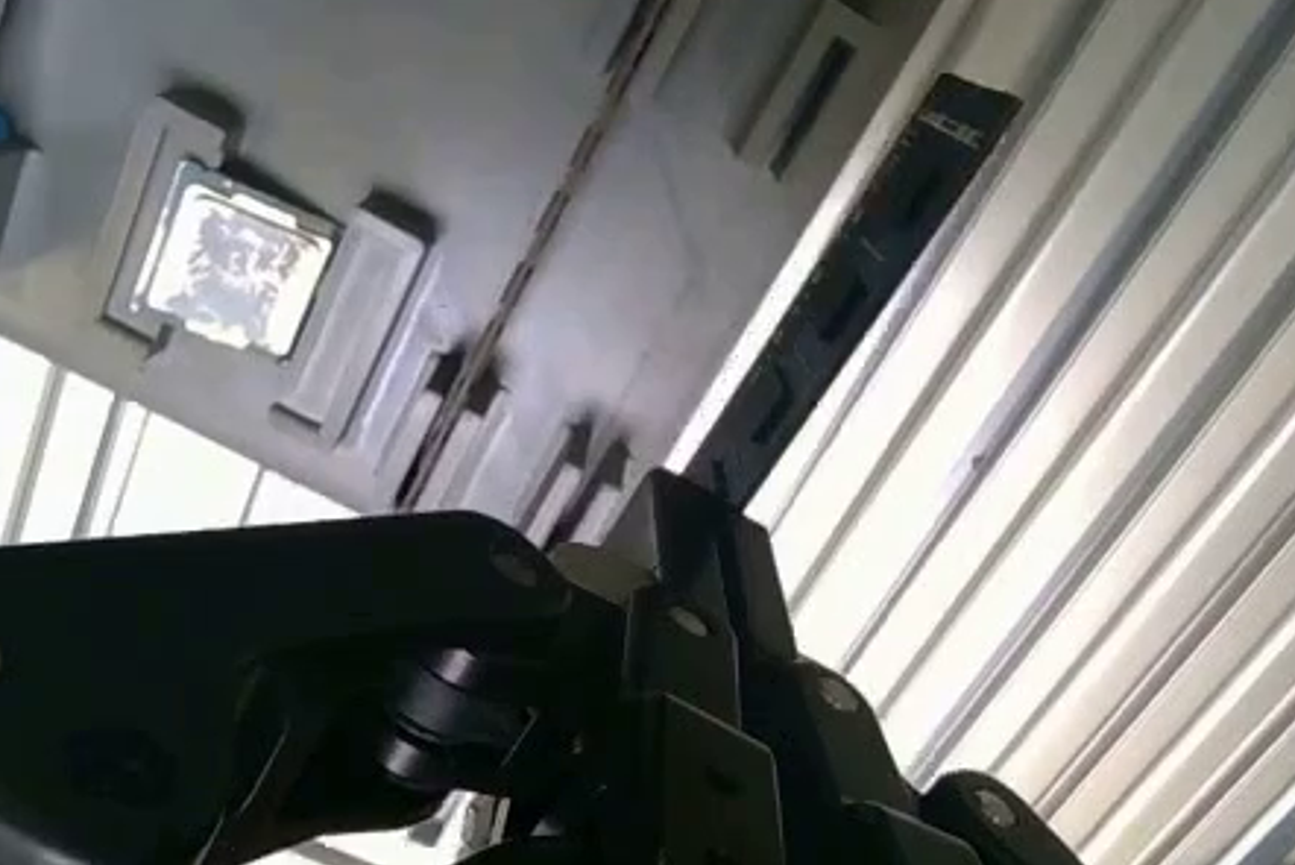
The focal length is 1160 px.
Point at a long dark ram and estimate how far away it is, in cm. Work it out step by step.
Pixel: (874, 250)
Edges: (719, 490), (983, 85)
Size in pixels = sqrt((983 - 719)^2 + (490 - 85)^2) = 483 px
Actual size: about 5.8 cm
Distance = focal length * actual size / size in pixels = 1160 * 5.8 / 483 = 13.9 cm
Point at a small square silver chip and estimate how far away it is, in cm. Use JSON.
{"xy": [229, 250], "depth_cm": 25.6}
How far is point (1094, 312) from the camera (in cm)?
27.5
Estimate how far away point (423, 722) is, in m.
0.105
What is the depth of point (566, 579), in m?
0.122
